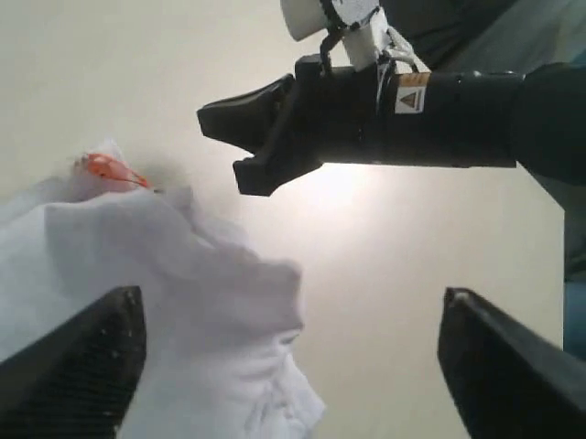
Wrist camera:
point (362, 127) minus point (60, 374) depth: 185 millimetres
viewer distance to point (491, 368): 94 millimetres
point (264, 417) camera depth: 265 millimetres
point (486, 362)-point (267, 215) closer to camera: Point (486, 362)
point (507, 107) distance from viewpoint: 231 millimetres
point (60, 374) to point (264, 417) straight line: 211 millimetres
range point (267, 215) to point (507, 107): 199 millimetres
